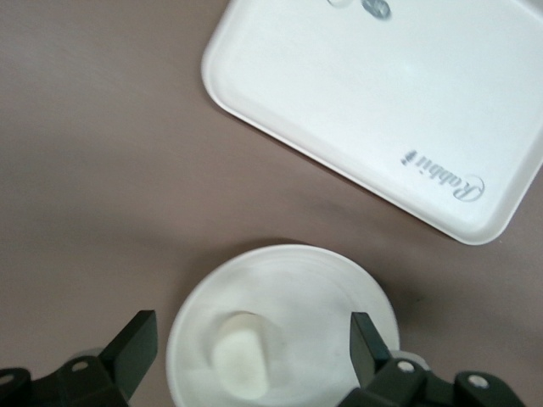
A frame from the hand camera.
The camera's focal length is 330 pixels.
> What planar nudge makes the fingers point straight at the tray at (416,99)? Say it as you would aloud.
thirteen centimetres to the right, fourteen centimetres up
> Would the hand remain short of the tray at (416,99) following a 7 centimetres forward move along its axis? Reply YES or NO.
YES
